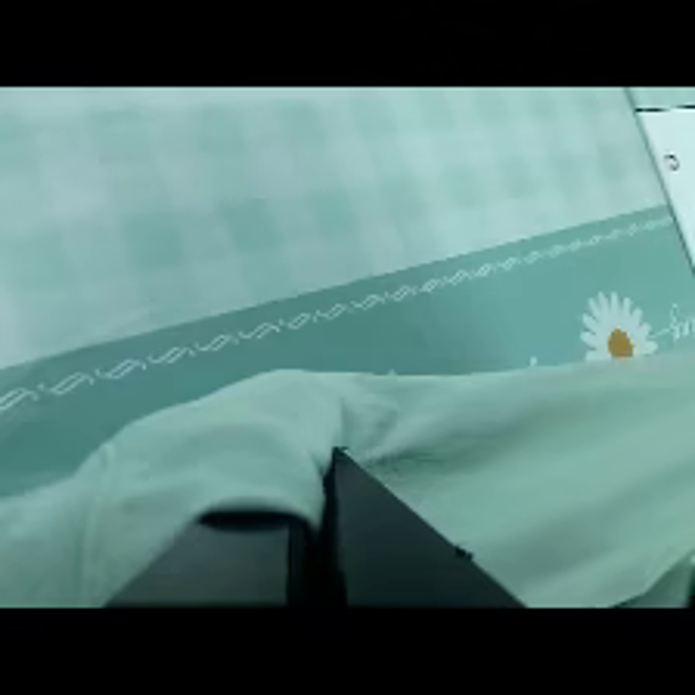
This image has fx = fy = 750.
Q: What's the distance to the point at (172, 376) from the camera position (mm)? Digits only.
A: 478
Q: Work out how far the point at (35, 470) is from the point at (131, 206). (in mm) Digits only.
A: 186
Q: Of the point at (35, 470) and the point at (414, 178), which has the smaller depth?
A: point at (35, 470)
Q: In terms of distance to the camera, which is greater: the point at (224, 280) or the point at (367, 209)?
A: point at (367, 209)
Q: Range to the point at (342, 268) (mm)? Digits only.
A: 576
